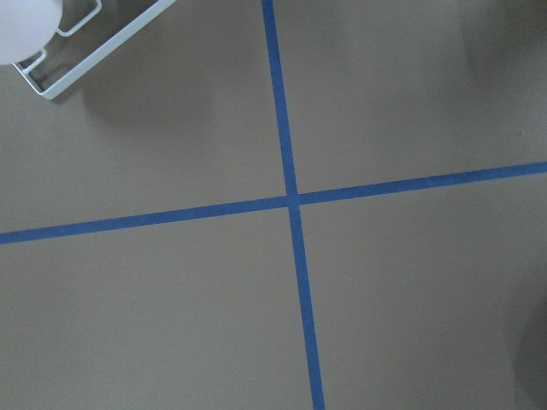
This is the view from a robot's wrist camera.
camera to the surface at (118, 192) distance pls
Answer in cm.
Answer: Roughly 35.7 cm.
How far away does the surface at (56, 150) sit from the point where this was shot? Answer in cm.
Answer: Roughly 35.8 cm from the viewpoint.
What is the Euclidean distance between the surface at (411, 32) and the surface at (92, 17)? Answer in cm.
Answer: They're about 28.3 cm apart.
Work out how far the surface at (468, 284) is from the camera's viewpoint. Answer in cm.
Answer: The camera is 35.2 cm from the surface at (468, 284).
